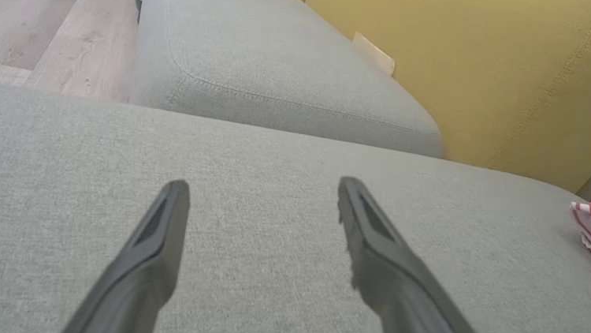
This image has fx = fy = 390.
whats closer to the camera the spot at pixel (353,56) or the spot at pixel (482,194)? the spot at pixel (482,194)
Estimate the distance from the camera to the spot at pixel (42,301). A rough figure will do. 16 centimetres
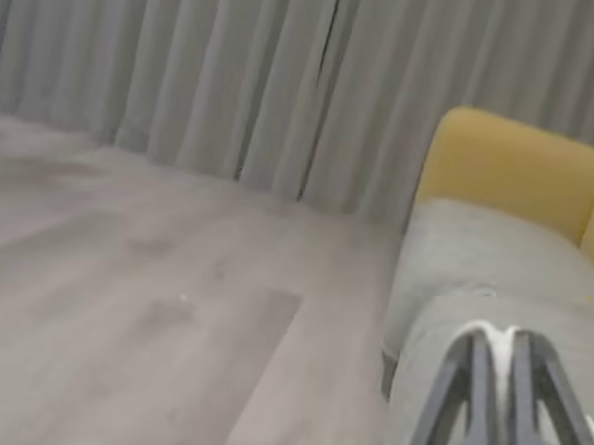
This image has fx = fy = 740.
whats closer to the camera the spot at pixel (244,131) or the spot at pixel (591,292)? the spot at pixel (591,292)
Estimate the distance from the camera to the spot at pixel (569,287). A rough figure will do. 166 centimetres
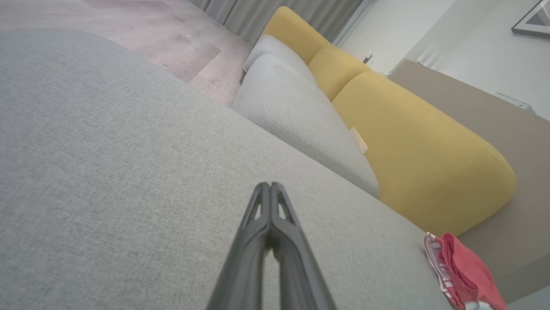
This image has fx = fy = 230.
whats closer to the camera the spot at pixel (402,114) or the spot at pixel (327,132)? the spot at pixel (327,132)
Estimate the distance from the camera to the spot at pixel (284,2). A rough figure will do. 330 centimetres
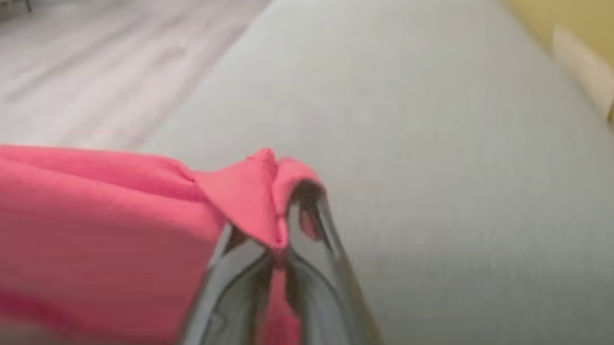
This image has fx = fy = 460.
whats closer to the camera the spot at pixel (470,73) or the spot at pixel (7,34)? the spot at pixel (470,73)
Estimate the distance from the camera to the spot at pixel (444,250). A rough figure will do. 38 centimetres
